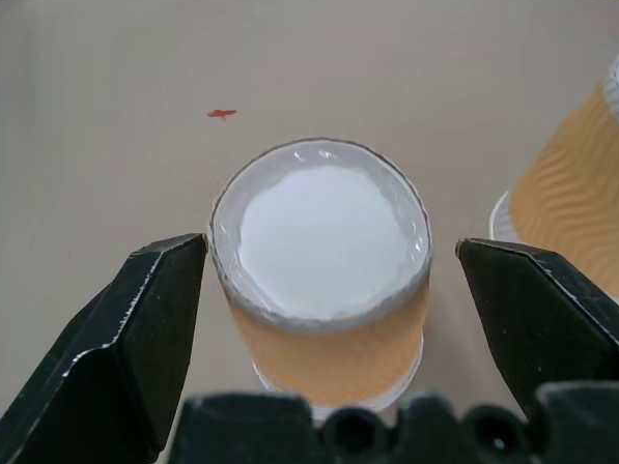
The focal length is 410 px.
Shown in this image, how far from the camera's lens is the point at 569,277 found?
7.0cm

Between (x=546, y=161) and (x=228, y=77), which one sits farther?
(x=228, y=77)

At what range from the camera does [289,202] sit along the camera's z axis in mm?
107

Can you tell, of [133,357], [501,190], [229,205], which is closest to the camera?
[133,357]

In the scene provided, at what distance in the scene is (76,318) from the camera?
0.061m

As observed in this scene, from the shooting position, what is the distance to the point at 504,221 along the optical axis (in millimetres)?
162

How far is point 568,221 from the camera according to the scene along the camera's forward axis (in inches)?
5.32

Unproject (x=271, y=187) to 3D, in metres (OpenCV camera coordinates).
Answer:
(-0.010, -0.012, 0.110)

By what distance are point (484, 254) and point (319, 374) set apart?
0.163 ft

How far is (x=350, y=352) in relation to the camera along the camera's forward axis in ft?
0.326

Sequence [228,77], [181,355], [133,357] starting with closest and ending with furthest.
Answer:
[133,357] → [181,355] → [228,77]

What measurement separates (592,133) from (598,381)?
8.2cm

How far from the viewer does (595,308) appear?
0.209 ft

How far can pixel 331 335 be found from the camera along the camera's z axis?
0.093m

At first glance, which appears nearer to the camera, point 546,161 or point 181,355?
point 181,355

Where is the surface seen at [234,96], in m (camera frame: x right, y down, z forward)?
(-0.043, -0.079, 0.238)

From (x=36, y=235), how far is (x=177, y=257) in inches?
6.02

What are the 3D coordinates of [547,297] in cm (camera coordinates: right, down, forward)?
(4.0, 1.1, 7.0)

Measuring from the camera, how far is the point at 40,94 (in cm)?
25.8

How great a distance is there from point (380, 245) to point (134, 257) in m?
0.055

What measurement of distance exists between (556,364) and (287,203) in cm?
6.7

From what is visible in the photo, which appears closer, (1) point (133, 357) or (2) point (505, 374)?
(1) point (133, 357)
